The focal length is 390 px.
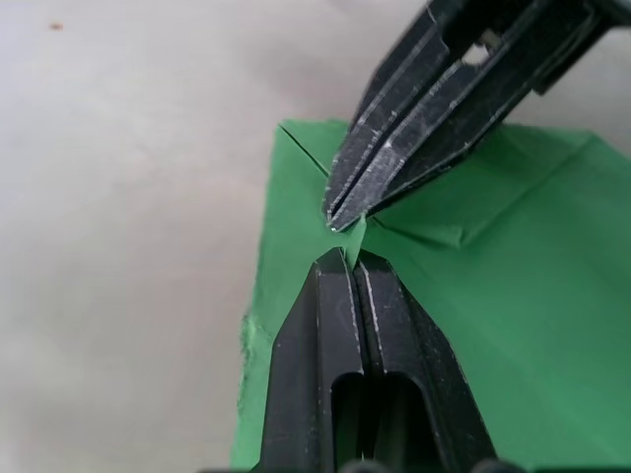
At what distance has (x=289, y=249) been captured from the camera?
4.24 inches

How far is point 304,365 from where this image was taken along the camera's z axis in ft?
0.201

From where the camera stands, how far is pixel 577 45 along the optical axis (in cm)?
9.1

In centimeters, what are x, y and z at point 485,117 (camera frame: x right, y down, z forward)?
(4.0, -2.8, 9.0)

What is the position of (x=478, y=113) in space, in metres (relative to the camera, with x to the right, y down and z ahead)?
(0.038, -0.029, 0.090)

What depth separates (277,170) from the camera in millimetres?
127

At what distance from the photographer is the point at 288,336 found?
2.60 inches

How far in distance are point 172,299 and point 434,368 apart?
83 mm

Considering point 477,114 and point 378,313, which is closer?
point 378,313

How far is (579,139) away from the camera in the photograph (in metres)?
0.133

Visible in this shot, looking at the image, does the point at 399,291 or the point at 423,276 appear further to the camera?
the point at 423,276

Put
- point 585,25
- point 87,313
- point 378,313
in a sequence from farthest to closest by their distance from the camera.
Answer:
point 87,313
point 585,25
point 378,313

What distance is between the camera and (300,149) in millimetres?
129

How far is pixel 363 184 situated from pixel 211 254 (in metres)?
0.052

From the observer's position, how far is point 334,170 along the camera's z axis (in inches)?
4.21

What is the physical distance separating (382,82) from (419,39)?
1.4 centimetres

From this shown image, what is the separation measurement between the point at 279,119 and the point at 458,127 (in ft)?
0.242

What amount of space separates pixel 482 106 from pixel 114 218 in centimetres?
11.8

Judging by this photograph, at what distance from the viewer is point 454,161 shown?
95 mm

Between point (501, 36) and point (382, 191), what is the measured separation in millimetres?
50

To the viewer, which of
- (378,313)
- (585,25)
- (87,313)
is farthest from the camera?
(87,313)

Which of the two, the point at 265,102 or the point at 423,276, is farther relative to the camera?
the point at 265,102

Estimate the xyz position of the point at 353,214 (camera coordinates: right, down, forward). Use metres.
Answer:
(0.010, -0.006, 0.104)
